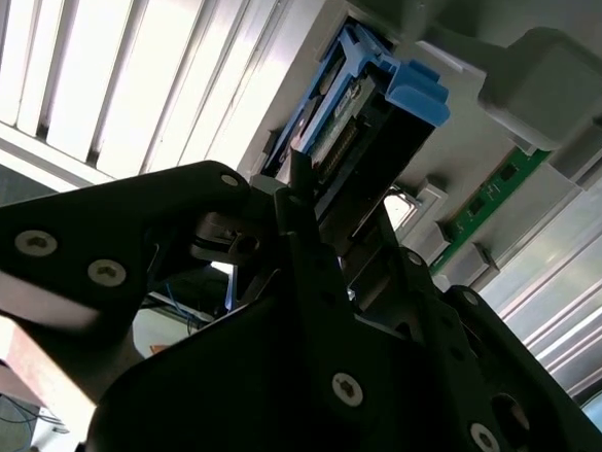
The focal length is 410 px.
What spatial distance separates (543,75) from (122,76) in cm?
25.0

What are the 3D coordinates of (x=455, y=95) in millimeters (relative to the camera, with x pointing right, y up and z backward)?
(96, 82, -254)

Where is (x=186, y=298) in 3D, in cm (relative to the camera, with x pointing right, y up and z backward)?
(-35.7, -22.5, -126.7)

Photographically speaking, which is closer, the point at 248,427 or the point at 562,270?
the point at 248,427

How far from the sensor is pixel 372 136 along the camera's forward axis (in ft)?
0.416

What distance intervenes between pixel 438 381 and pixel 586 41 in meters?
0.250

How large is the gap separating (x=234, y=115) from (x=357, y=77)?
0.475ft

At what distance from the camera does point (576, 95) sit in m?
0.121

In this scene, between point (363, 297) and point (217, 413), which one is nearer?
point (217, 413)

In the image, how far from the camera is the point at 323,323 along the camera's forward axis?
76 millimetres

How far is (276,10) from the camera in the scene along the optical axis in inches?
9.59

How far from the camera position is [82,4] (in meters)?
0.249

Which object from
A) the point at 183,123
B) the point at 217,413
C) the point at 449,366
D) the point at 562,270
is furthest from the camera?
the point at 562,270

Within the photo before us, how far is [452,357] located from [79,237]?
0.248 feet

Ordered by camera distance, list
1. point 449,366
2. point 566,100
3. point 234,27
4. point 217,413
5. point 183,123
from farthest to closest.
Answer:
point 183,123
point 234,27
point 566,100
point 449,366
point 217,413

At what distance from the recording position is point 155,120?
0.285m

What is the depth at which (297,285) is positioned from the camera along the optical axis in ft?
0.267

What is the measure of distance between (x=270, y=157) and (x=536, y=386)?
0.659 ft

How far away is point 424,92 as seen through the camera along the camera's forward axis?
4.64 inches

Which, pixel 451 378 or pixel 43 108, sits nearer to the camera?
pixel 451 378

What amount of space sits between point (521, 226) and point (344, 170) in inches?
8.70

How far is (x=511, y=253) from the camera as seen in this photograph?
31.6 cm

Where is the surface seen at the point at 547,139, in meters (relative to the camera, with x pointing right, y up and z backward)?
(0.078, 0.027, -0.129)
